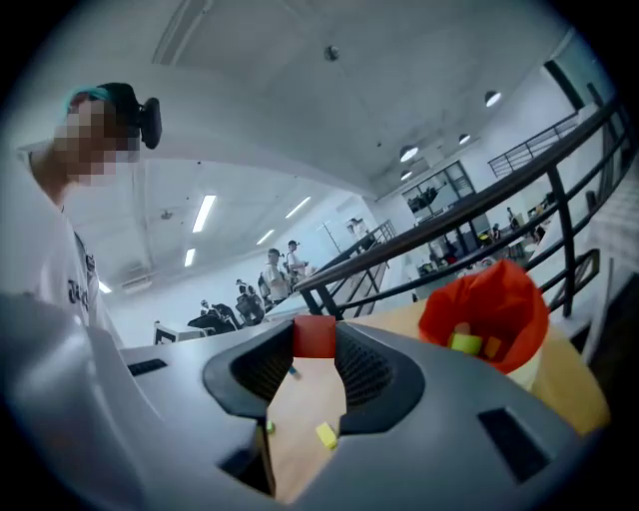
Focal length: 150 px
Out of point (400,320) and the red block at (314,337), the one further from the camera is point (400,320).
Point (247,203) appears at a camera distance of 432 centimetres.
Of the pair point (239,197) and point (332,125), the one farther out is point (239,197).
Seen from the camera, of point (350,119) and point (261,196) the further one is point (261,196).
The estimated depth of point (352,213) from the camera is 515 centimetres.
